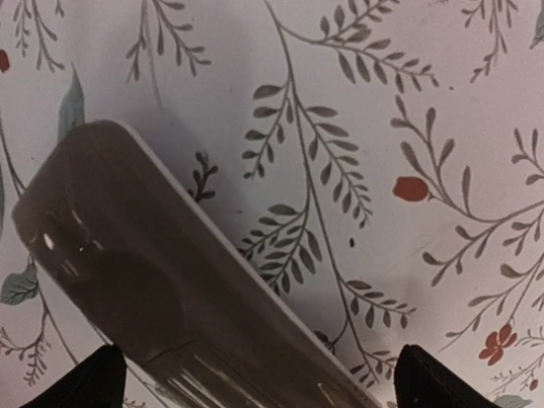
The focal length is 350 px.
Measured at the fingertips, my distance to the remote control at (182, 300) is 3.7 cm.
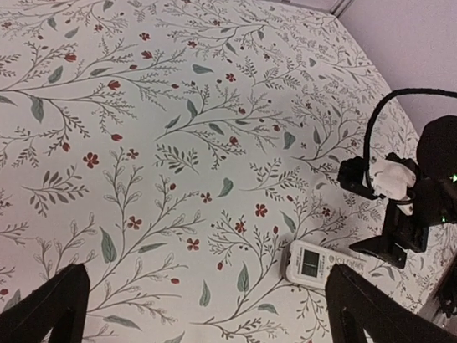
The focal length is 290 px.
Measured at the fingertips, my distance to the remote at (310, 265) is 23.7 cm.
